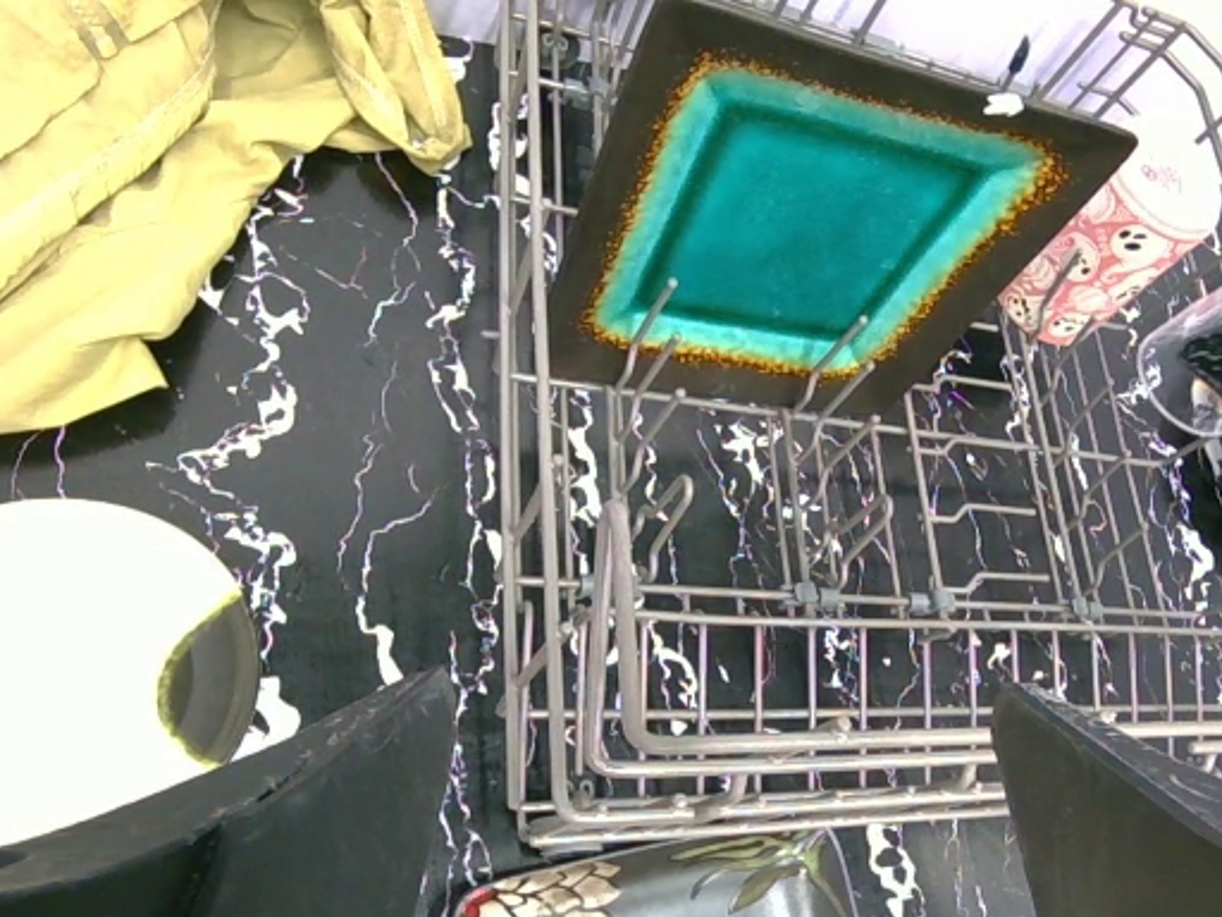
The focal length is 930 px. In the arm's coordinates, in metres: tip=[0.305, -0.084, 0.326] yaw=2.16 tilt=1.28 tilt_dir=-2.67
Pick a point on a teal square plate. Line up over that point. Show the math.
Teal square plate: at (810, 180)
Spot straight below the gripper: (473, 868)
Error right in the picture ≈ 0.082 m
Error up in the picture ≈ 0.263 m
Picture right, in the arm's axes = (cos(yaw), sin(yaw)) = (cos(2.16), sin(2.16)) = (-0.556, 0.831)
Picture up, in the arm's axes = (-sin(yaw), cos(yaw)) = (-0.831, -0.556)
Move = error right · picture right + error up · picture up = 0.082 · (-0.556, 0.831) + 0.263 · (-0.831, -0.556) = (-0.264, -0.078) m
Target = tip + move = (0.305, -0.084) + (-0.264, -0.078) = (0.041, -0.162) m
Distance to move = √((-0.264)² + (-0.078)²) = 0.275 m
Lined up before the move (within 0.02 m)? 0.275 ≥ 0.02, so no
